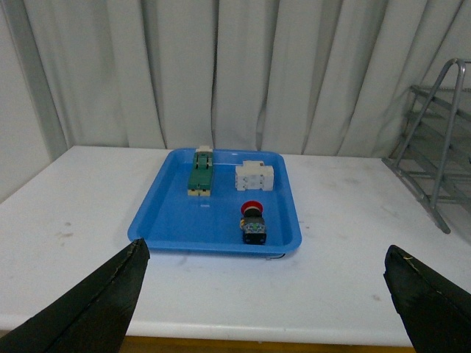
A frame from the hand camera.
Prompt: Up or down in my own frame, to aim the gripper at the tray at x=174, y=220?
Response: Move the gripper down.

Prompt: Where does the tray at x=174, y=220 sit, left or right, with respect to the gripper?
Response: The answer is left.

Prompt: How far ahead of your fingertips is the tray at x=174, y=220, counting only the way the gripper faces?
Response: Something like 332 millimeters.

